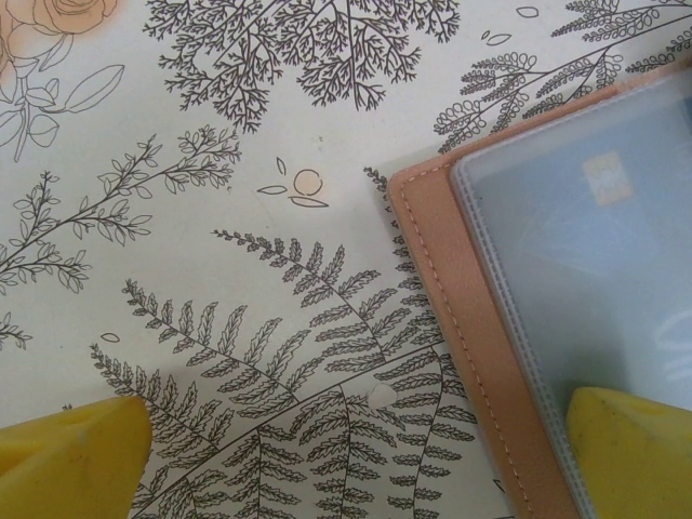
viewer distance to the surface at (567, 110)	10.3cm
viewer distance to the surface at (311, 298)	10.9cm
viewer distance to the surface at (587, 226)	10.0cm
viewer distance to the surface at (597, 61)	10.6cm
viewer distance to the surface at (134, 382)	11.2cm
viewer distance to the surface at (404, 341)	10.6cm
